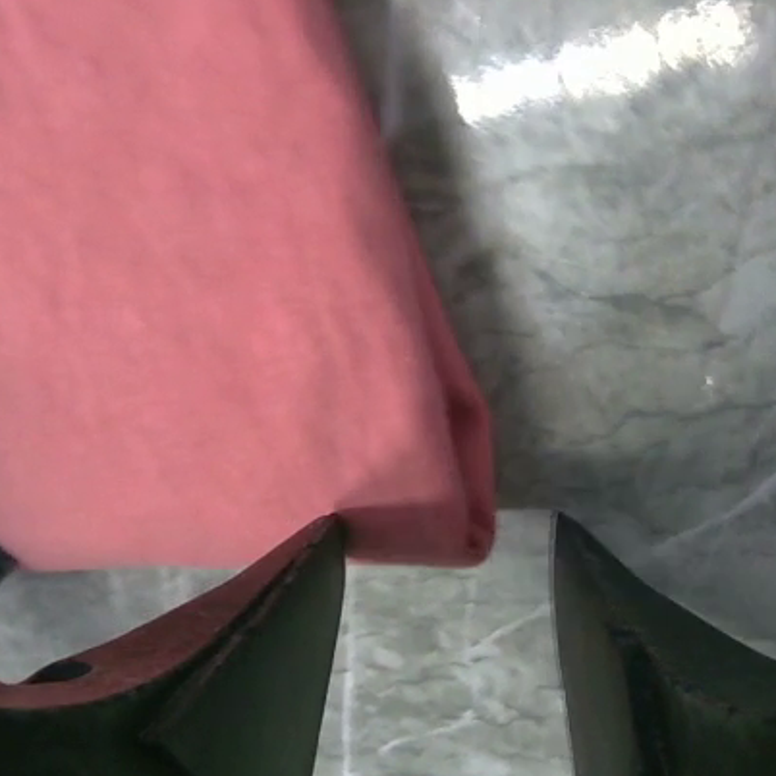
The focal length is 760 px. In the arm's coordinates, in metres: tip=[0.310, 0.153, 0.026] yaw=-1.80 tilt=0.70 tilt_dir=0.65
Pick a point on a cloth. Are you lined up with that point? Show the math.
Cloth: pixel (145, 334)
Where the gripper would land if lowered vertically: (445, 536)
Error right in the image ≈ -0.078 m
Error up in the image ≈ 0.029 m
Image right, in the arm's axes = (cos(yaw), sin(yaw)) = (cos(-1.80), sin(-1.80)) = (-0.227, -0.974)
Image up, in the arm's axes = (-sin(yaw), cos(yaw)) = (0.974, -0.227)
Move = error right * image right + error up * image up = -0.078 * (-0.227, -0.974) + 0.029 * (0.974, -0.227) = (0.046, 0.069) m
Goal = tip + move = (0.310, 0.153) + (0.046, 0.069) = (0.356, 0.222) m
Length of the move = sqrt(0.046^2 + 0.069^2) = 0.083 m
Lined up (within 0.02 m)? 0.083 >= 0.02, so no
